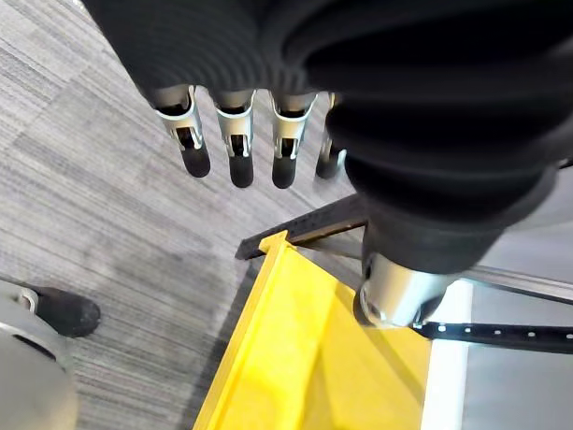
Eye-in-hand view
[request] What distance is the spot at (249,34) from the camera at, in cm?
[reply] The depth is 7.9 centimeters.
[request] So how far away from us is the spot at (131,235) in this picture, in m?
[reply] Around 0.559 meters.
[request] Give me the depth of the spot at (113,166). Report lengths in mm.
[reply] Its depth is about 572 millimeters.
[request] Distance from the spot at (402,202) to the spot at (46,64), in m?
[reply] About 0.727 meters, straight-line.
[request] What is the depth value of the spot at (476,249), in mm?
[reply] 116 millimeters.
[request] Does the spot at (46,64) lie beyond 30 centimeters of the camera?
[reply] Yes.
